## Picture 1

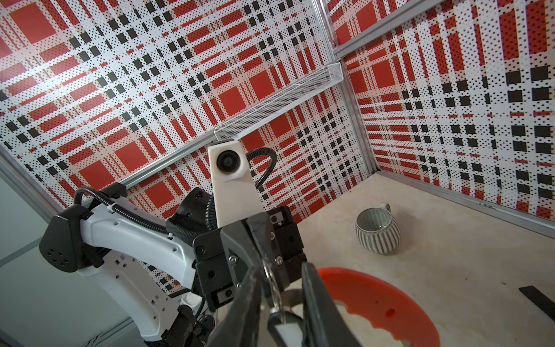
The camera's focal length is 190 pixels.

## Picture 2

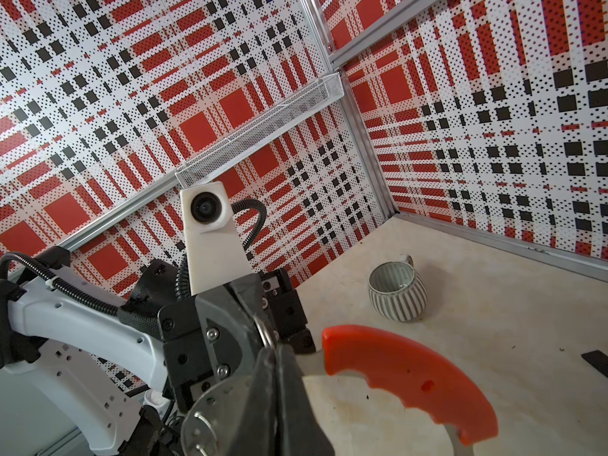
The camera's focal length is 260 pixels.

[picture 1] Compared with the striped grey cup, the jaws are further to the left in the image.
